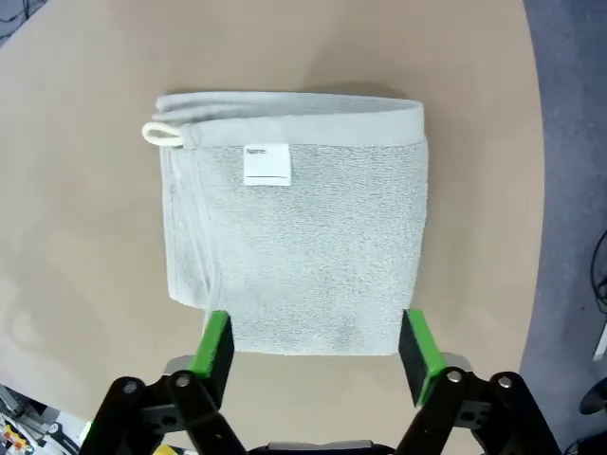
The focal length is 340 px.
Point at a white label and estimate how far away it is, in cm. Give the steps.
Position in the image: (266, 161)
Edges: (267, 144), (267, 185)
Span in pixels = 185 - 144 = 41 px
Real span ≈ 2.6 cm
Distance from the camera = focal length * real span / span in pixels = 340 * 2.6 / 41 = 21.6 cm
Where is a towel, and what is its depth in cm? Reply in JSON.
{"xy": [306, 250], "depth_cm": 23.0}
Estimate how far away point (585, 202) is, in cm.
88.6
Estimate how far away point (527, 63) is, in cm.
16.7
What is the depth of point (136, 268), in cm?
29.1
